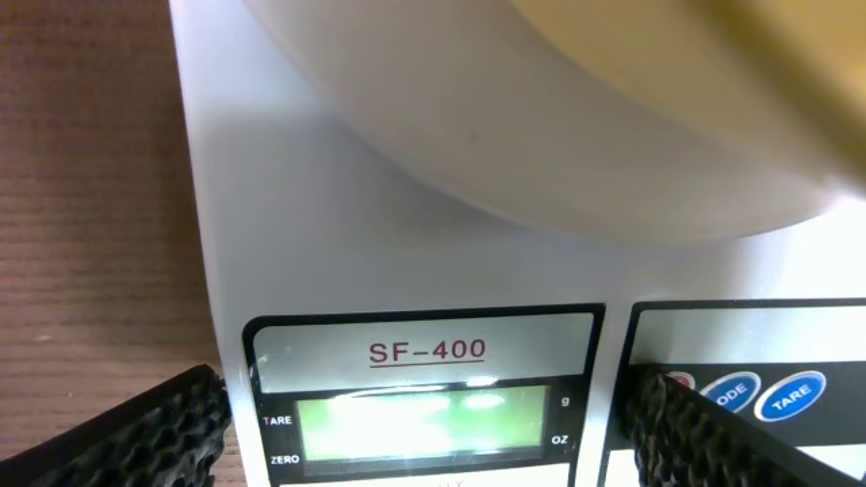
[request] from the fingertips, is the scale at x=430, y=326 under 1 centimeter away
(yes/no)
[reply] no
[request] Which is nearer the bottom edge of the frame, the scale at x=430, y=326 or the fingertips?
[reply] the fingertips
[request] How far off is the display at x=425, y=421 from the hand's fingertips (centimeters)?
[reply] 0.6 centimeters
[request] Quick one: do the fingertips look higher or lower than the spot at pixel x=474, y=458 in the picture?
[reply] higher
